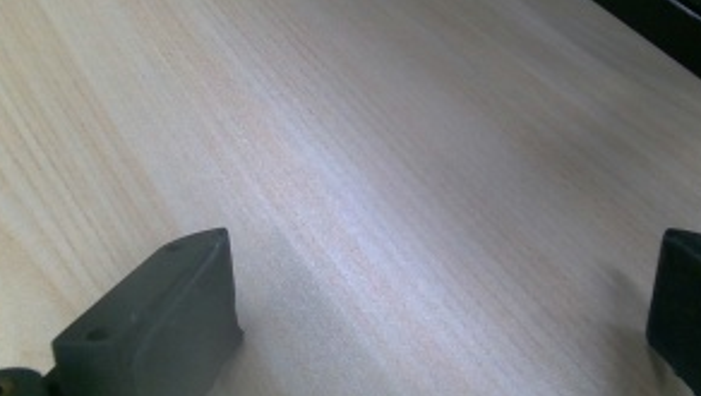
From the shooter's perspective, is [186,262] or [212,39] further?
[212,39]

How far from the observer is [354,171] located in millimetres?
121

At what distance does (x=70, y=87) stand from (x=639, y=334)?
148 mm

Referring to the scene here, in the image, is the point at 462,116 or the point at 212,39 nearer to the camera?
the point at 462,116

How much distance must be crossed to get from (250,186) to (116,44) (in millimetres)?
64

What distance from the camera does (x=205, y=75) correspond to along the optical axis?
14.2 cm

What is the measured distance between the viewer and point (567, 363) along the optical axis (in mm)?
94

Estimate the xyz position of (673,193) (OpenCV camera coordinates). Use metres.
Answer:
(0.072, -0.001, 0.110)

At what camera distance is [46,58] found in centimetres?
15.0

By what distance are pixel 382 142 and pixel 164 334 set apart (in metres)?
0.072

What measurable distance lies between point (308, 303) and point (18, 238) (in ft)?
0.219

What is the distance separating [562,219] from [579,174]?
0.013 m

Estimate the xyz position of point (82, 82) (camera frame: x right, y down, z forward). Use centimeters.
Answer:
(-6.9, -3.0, 14.4)

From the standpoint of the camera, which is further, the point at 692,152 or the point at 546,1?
the point at 546,1

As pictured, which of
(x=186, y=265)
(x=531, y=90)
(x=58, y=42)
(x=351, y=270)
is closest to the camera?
(x=186, y=265)

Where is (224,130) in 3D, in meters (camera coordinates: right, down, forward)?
(-0.030, -0.016, 0.131)

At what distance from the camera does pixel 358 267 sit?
10.9 cm

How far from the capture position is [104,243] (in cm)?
11.7

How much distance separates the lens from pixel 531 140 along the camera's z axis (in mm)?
121

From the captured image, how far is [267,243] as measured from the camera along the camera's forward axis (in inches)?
4.48

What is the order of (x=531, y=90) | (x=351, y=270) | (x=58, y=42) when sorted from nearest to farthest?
(x=351, y=270), (x=531, y=90), (x=58, y=42)

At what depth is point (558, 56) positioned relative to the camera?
13.4 cm

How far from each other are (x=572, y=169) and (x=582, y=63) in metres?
0.034
